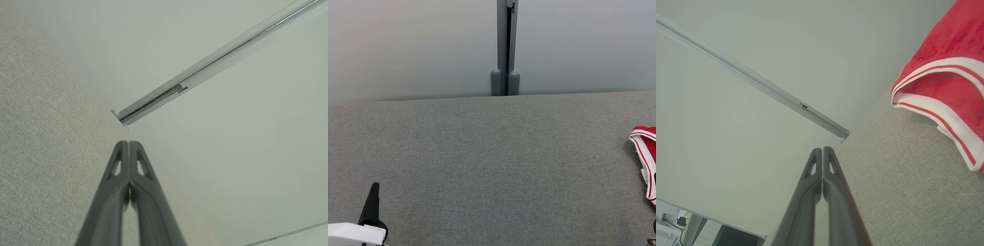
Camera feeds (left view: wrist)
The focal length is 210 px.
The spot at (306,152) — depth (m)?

Depth: 0.949 m.

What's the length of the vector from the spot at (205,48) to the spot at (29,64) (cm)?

56.7 cm

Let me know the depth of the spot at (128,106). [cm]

80.9 cm.

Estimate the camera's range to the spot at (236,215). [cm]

The depth is 114.2 cm.

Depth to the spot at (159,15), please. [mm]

659 mm from the camera.

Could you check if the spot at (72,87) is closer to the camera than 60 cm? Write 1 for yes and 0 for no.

1

